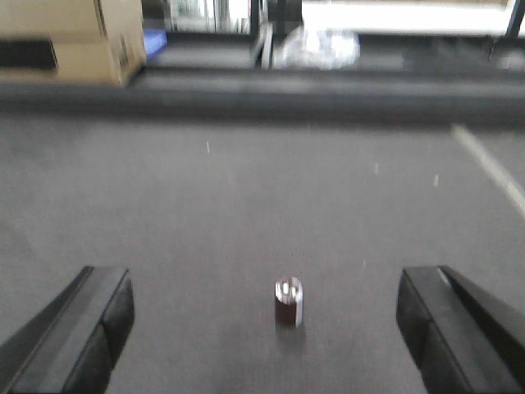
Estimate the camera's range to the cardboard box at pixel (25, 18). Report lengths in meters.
0.782 meters
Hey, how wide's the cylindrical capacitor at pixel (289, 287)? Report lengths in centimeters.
2.8 centimeters
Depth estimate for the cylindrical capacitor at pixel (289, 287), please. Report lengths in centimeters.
43.0 centimeters
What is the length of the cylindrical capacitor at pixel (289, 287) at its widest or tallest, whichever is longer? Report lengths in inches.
2.0 inches
